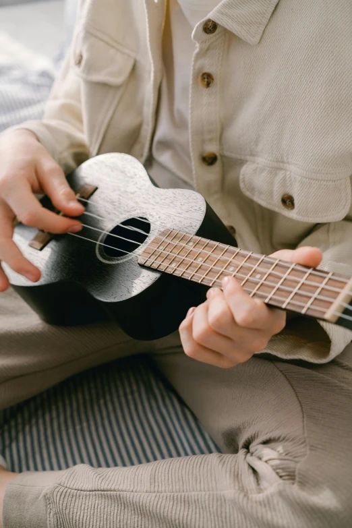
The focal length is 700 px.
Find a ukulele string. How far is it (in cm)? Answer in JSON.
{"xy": [241, 251], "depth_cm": 62.2}
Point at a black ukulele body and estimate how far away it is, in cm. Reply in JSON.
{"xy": [115, 257], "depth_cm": 70.8}
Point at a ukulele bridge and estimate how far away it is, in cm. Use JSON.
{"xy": [49, 236], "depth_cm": 76.9}
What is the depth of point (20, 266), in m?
0.722
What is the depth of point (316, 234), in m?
0.713
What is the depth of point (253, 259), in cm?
60.7
